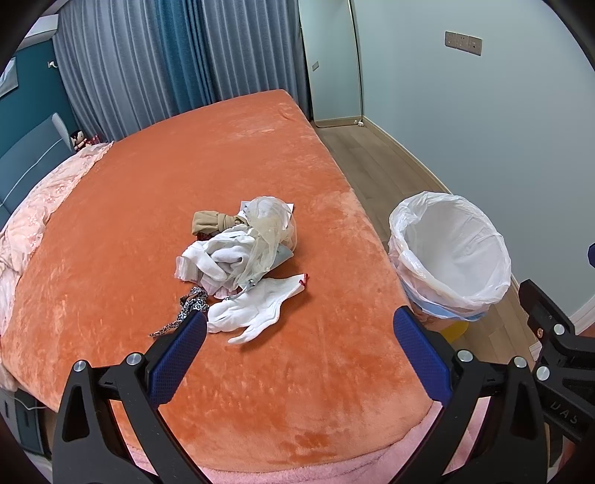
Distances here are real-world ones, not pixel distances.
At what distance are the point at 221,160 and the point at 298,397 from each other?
661 millimetres

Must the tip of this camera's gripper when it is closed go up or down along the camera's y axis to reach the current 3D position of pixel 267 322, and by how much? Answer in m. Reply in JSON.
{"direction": "down", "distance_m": 0.071}

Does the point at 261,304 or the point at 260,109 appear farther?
the point at 260,109

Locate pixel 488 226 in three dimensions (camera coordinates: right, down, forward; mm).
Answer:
(391, -33, 349)

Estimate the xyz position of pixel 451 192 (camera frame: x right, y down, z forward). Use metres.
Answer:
(0.883, -0.286, 1.090)

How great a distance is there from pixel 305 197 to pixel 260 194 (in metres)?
0.11

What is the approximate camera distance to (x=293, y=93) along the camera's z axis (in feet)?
5.63

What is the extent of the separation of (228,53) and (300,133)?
57.54 inches

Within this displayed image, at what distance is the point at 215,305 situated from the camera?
0.30 metres

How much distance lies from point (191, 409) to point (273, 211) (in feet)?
1.14

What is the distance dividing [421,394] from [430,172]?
1381mm

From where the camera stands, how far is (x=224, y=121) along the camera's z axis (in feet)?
3.10

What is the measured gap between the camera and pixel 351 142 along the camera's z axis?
1686mm

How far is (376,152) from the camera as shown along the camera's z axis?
1.55 meters

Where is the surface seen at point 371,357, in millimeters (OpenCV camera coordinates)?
(93, 148, 257)

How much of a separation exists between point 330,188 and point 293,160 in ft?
0.54

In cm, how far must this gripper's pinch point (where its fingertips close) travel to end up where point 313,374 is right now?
17.8

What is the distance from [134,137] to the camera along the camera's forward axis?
1194 millimetres

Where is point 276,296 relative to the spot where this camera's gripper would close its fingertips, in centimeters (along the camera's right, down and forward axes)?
(-3.1, 4.4, 19.3)

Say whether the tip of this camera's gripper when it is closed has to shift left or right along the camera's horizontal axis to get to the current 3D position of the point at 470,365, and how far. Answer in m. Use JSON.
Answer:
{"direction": "right", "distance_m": 0.063}

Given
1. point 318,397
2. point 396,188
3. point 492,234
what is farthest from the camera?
point 396,188

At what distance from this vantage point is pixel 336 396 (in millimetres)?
229

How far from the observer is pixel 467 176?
926mm

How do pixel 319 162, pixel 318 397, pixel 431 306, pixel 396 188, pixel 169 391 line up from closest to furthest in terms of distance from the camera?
pixel 169 391 < pixel 318 397 < pixel 431 306 < pixel 319 162 < pixel 396 188

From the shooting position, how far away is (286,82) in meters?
1.65

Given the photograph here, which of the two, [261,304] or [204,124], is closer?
[261,304]

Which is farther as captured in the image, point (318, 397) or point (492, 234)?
point (492, 234)
